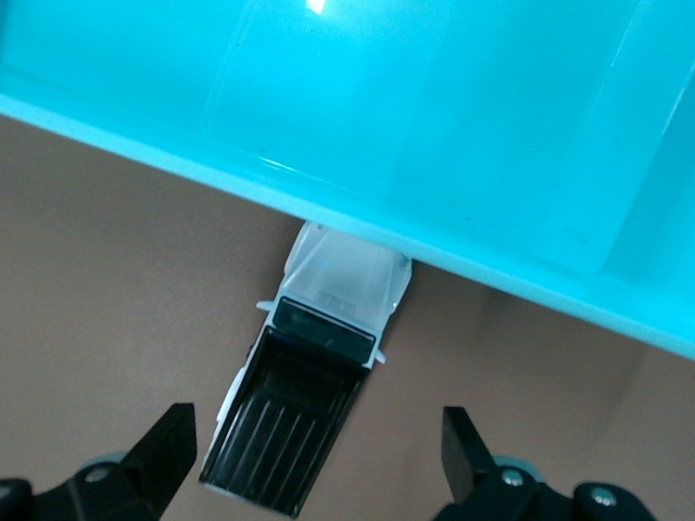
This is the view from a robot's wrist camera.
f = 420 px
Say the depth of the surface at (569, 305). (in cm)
Approximately 11.0 cm.

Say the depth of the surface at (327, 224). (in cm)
Approximately 10.4 cm.

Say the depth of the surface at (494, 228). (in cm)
Approximately 20.0 cm.

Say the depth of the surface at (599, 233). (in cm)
Approximately 20.1 cm.

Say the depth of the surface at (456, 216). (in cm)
Approximately 19.9 cm.

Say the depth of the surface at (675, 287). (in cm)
Approximately 16.6 cm.

